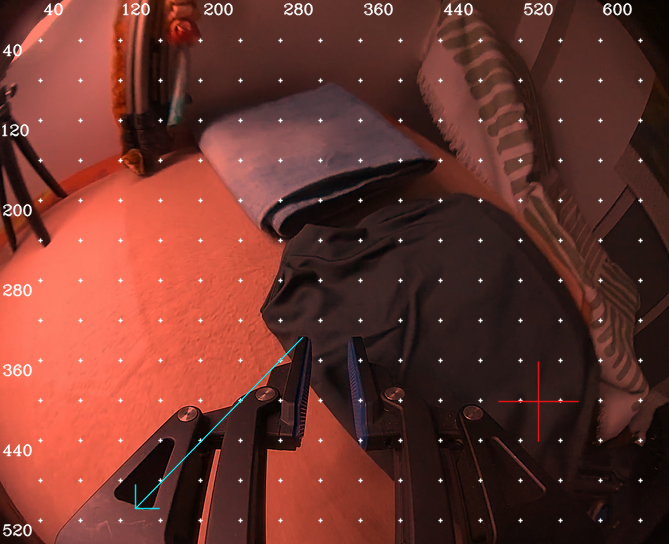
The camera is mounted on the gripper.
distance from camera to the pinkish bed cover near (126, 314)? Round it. Close to 0.15 m.
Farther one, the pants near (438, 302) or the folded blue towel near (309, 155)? The folded blue towel is the farther one.
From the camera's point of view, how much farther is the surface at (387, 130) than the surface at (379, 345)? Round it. Around 0.14 m, I think.
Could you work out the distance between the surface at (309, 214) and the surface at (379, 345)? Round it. About 0.13 m, straight-line.
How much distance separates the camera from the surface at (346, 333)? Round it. Roughly 0.16 m from the viewpoint.
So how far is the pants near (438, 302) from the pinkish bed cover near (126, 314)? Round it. About 0.24 m apart.
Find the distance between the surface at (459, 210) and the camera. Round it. Roughly 0.23 m.
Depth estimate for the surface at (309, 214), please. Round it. Roughly 0.22 m from the viewpoint.
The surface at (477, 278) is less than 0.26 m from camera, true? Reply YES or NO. YES
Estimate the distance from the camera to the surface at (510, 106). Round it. About 0.34 m.
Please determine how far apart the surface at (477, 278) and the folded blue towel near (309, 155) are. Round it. 0.20 m or so.
